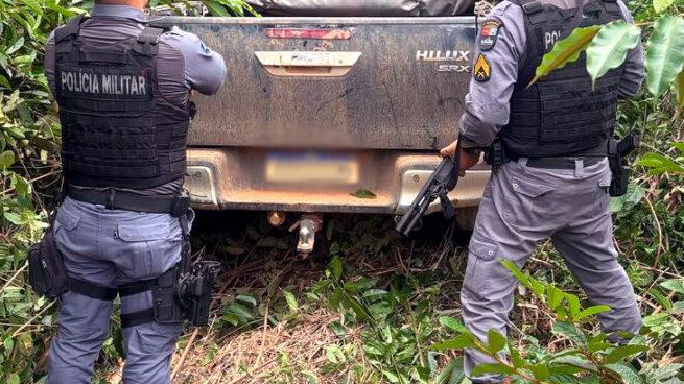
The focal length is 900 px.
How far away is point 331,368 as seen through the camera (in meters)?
3.78

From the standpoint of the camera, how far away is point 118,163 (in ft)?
9.77

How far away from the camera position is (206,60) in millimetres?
3014

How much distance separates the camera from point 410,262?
4.53 meters

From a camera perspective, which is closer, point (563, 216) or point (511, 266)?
point (511, 266)

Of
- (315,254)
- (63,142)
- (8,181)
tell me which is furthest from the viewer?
(315,254)

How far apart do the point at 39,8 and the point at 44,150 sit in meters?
0.65

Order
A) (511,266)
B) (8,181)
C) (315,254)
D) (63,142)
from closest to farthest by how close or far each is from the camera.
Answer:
(511,266) → (63,142) → (8,181) → (315,254)

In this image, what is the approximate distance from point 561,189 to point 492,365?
102 centimetres

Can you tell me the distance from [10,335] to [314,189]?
1394mm

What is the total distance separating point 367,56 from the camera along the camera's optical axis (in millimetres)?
3764

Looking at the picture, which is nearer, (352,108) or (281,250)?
(352,108)

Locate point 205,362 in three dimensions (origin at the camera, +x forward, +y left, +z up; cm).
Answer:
(392, 60, -74)

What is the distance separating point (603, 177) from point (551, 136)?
29 centimetres

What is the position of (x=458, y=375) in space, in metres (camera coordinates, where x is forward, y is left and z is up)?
(3.45, -0.44, -0.69)

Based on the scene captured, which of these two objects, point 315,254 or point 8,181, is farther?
point 315,254

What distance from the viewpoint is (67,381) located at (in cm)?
307

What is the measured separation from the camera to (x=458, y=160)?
3.45 meters

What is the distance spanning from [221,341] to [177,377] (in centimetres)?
34

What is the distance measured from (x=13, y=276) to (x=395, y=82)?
1.73 metres

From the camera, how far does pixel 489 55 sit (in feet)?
10.3

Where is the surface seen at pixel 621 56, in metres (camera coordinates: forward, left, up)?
(1.35, -0.42, 0.20)

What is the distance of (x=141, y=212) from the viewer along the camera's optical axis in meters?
3.02
